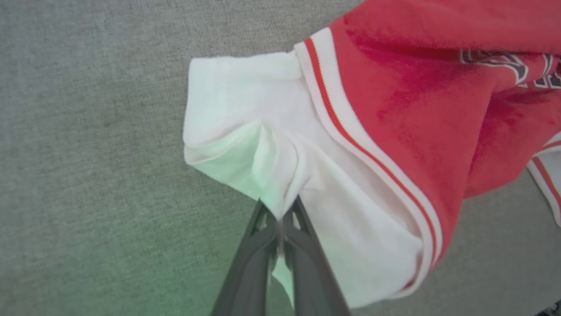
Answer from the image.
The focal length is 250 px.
- Which is farther from the spot the photo was taken from, pixel (x=80, y=195) or the garment at pixel (x=397, y=85)?
A. pixel (x=80, y=195)
B. the garment at pixel (x=397, y=85)
- B
- How far from pixel (x=9, y=95) is the garment at pixel (x=397, y=85)?
A. 197 mm
B. 118 mm
C. 43 mm
D. 71 mm
- A
- What distance is pixel (x=374, y=112) from the camera at?
A. 287 mm
B. 140 mm
- B
